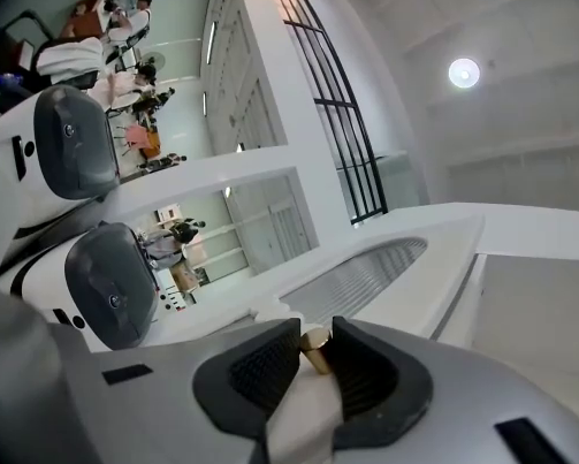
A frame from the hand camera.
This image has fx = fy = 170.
<question>Identify whichever of the spot at pixel (326, 200) and the spot at pixel (213, 164) lies farther from the camera.</question>
<answer>I think the spot at pixel (326, 200).</answer>
<question>How far back from the lens is the spot at pixel (272, 328), in m? A rough figure will do.</question>
<answer>Approximately 0.1 m.</answer>
<question>Find the real distance, not the image one, between the spot at pixel (272, 328) and the spot at pixel (172, 184). (Unit: m) A rough figure will do.</question>
<answer>I get 1.4 m.</answer>
<question>Quick check: how far is the spot at pixel (170, 306) from the spot at pixel (457, 127), in m? A rough figure will do.</question>
<answer>Estimated: 6.8 m.</answer>
<question>Which sits in front relative to the camera, the spot at pixel (170, 306) or the spot at pixel (264, 76)?</question>
<answer>It's the spot at pixel (264, 76).</answer>
<question>Checking: how far is the spot at pixel (213, 164) from the spot at pixel (326, 200), in m? A rough figure will do.</question>
<answer>That's roughly 1.0 m.</answer>
<question>Estimate depth: the spot at pixel (172, 184). (Unit: m) A rough figure will do.</question>
<answer>That's 1.1 m.</answer>
